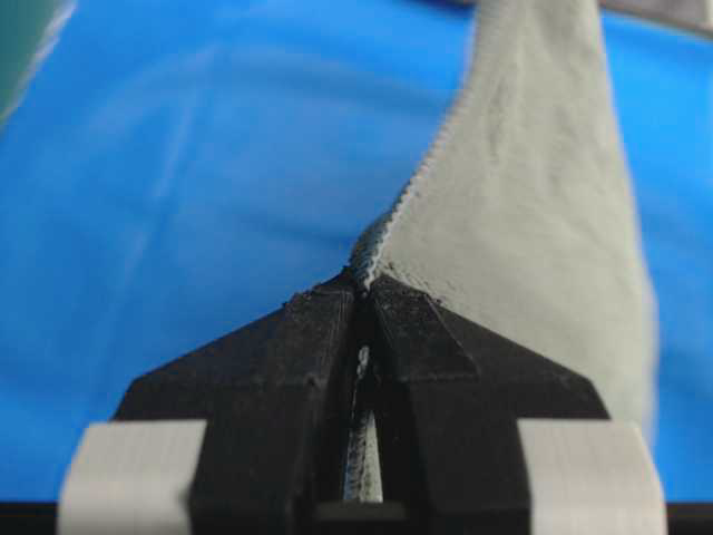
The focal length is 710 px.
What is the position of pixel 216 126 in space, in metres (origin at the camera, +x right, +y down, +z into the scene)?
(-0.116, -0.125, 0.647)

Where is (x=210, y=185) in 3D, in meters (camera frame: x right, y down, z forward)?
(-0.117, -0.068, 0.619)

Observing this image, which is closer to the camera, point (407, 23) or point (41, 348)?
point (41, 348)

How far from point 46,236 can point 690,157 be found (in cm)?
61.9

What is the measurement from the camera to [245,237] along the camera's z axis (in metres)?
0.601

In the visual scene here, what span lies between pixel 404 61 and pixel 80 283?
381 millimetres

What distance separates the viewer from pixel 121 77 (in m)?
0.654

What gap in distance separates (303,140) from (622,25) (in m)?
0.392

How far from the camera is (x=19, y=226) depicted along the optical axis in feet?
1.892

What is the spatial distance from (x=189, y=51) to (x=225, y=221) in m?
0.188

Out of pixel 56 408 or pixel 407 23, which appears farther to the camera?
pixel 407 23

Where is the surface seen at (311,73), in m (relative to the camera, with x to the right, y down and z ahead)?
(-0.032, -0.185, 0.691)

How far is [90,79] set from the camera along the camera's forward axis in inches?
25.64

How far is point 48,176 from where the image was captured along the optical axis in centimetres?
60.2

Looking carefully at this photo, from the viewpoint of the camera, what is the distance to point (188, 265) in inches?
22.86

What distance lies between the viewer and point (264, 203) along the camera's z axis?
0.620 m

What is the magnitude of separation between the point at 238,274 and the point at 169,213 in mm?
81

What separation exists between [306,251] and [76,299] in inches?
7.43

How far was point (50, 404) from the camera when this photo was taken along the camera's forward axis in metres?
0.513

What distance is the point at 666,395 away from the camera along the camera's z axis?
1.965 feet
